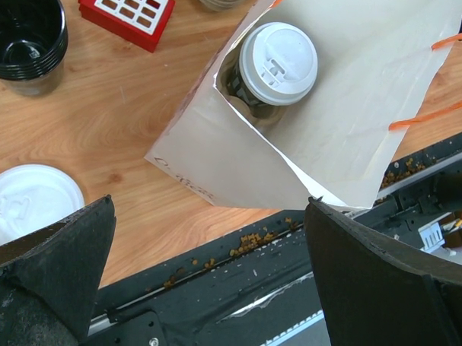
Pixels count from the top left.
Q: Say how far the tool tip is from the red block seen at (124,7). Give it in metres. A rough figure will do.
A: 0.33
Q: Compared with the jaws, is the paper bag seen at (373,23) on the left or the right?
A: right
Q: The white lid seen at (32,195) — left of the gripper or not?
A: yes
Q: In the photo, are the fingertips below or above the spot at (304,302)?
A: above
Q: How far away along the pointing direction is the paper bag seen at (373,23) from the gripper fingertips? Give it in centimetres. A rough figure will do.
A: 22
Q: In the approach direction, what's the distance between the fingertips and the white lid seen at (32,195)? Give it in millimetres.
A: 106
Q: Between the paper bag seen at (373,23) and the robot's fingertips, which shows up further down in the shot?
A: the robot's fingertips
